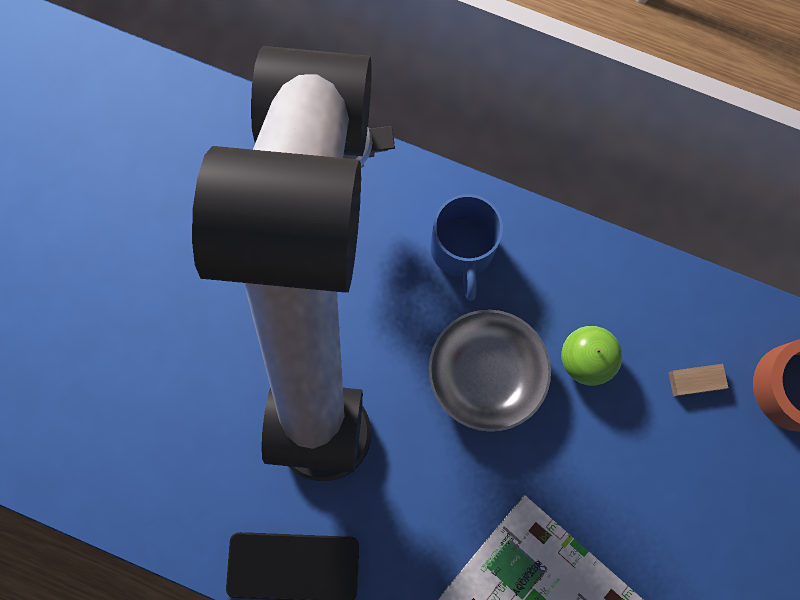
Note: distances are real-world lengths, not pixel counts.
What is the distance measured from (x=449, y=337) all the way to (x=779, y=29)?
1.25 meters

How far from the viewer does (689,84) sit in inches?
35.19

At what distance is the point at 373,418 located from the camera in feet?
3.15

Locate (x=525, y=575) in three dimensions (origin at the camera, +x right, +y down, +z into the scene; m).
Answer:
(0.136, 0.298, 0.918)

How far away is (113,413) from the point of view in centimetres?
95.9

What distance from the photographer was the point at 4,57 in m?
1.05

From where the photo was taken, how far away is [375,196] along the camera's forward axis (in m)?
1.01

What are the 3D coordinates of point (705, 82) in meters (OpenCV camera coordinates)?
(0.322, -0.229, 0.894)

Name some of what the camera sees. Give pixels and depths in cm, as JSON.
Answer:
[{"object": "mug", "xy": [466, 238], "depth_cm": 100.1}, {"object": "phone", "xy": [292, 567], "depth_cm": 91.8}]

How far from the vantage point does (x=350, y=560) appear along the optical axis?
0.92 metres

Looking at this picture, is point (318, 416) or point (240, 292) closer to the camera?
point (318, 416)

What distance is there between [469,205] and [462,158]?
0.37 m

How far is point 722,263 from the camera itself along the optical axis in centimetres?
129.9

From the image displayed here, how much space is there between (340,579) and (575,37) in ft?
2.08

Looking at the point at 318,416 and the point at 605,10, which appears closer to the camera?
the point at 318,416

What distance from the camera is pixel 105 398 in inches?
37.88

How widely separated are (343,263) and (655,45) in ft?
4.91

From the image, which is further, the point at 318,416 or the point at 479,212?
the point at 479,212
